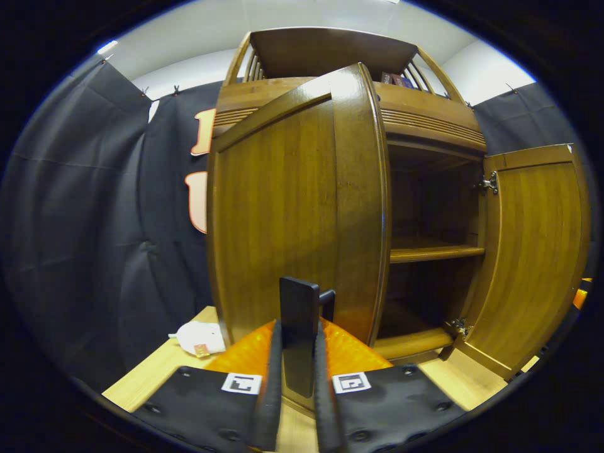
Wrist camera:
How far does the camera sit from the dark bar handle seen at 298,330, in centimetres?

It's 11.0 centimetres away.

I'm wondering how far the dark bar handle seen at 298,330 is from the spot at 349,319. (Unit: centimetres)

I get 4.2 centimetres.

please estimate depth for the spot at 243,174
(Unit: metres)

Somewhere near 0.238 metres.

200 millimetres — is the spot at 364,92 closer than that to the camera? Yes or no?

Yes

